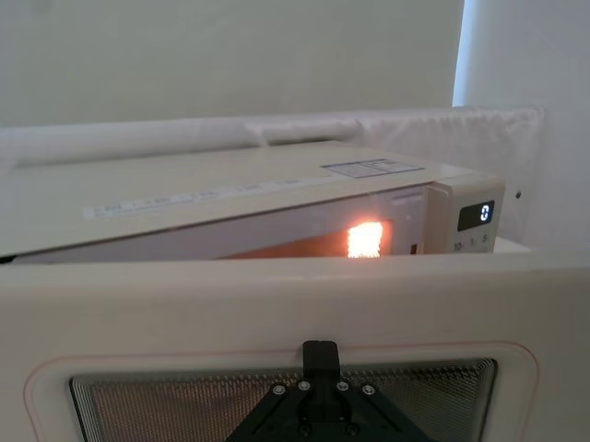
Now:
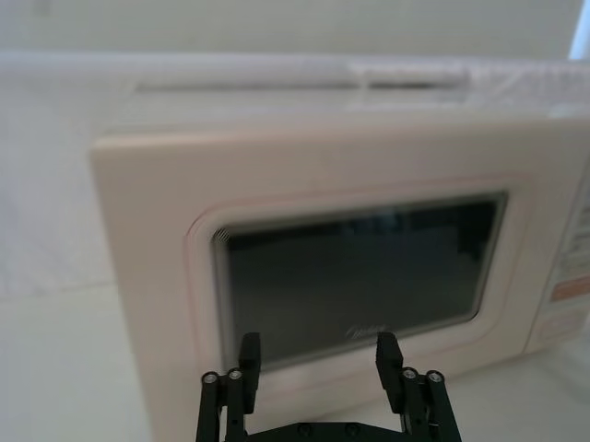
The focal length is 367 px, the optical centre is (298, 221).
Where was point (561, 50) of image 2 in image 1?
[443, 94]
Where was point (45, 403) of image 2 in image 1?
out of view
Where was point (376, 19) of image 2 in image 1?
[274, 76]
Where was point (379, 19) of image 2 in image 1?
[276, 76]
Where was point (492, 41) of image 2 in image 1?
[384, 90]
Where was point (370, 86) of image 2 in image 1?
[269, 144]
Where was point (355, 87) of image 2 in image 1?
[254, 147]
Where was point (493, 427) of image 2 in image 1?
out of view
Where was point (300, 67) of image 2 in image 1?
[196, 132]
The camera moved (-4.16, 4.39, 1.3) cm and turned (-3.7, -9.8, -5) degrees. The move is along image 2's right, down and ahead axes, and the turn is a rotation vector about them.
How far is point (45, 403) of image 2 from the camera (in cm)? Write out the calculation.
In image 1: out of view, so can't triangulate
Estimated depth ≈ 33.5 cm
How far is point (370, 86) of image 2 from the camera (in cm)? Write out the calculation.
In image 1: (269, 144)
Lens distortion: small
Corrected for the turn = (269, 144) rotated by (3.7, 9.8, 5) degrees = (340, 119)
Disparity in y = 119 − 86 = 33 px
Pixels from centre = 119 − 221 = -102 px
Depth = (focal length × move down − pixels from centre × move ahead) ÷ disparity = (367 × 4.39 − (-102) × 1.3) ÷ 33 = (1611.13 − (-132.6)) ÷ 33 = 1743.73 ÷ 33 = 52.8 cm
